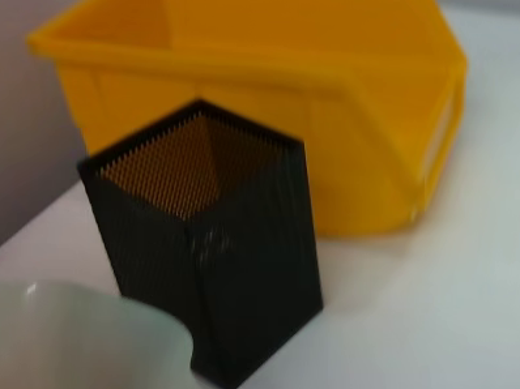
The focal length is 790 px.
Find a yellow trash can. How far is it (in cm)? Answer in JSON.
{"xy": [340, 21], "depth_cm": 51.3}
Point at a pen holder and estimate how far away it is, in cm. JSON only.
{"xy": [190, 249], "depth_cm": 32.1}
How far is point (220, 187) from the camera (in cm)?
41.3
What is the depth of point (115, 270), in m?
0.379
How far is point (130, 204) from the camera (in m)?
0.332
